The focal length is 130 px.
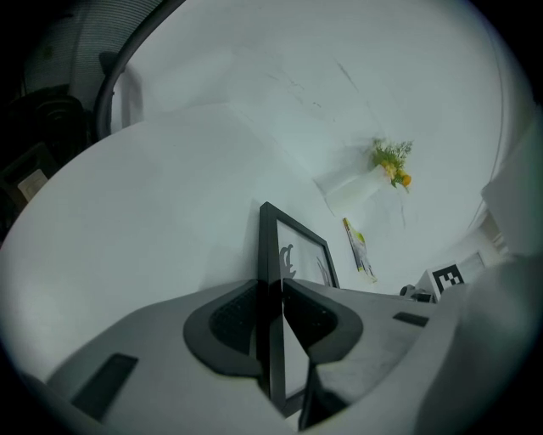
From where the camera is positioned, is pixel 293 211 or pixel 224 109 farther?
pixel 224 109

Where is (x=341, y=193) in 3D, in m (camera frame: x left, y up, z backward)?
(-0.251, 0.093, -0.427)

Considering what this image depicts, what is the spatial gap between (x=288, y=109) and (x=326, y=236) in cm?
37.6

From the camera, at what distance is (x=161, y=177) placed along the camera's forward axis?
4.02 inches

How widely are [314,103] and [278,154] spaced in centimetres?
19.0

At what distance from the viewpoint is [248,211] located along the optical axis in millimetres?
163

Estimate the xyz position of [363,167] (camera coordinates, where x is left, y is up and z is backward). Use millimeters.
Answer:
(-356, 199, -420)

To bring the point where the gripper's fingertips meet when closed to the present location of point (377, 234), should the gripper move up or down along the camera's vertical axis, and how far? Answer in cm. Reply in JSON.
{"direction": "down", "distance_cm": 5.1}

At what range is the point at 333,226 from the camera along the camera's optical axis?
1.291 ft

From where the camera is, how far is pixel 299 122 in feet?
1.10

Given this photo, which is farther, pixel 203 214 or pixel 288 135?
pixel 288 135

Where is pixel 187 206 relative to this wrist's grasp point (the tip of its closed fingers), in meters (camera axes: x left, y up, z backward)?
(0.090, 0.066, -0.002)

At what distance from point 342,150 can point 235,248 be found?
470 millimetres

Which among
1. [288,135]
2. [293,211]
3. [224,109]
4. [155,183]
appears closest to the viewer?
[155,183]

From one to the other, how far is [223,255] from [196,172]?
0.10 metres

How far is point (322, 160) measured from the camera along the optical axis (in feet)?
1.38

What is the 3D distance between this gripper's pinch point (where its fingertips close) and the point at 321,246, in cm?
13.4

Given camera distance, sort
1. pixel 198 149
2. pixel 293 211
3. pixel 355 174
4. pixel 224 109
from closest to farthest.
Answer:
pixel 198 149
pixel 293 211
pixel 224 109
pixel 355 174

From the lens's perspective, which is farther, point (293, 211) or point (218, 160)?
point (293, 211)

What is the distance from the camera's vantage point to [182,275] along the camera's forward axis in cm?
8.1

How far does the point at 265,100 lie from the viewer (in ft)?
0.96

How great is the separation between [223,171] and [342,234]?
0.43 metres

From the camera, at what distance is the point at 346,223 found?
528 mm

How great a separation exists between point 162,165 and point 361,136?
0.53m

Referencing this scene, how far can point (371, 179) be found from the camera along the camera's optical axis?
36.3 centimetres

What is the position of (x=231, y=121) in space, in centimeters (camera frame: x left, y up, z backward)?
(10.0, 23.9, -26.1)

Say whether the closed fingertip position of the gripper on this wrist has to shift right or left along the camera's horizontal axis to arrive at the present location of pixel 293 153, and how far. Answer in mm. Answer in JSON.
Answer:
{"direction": "right", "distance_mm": 67}
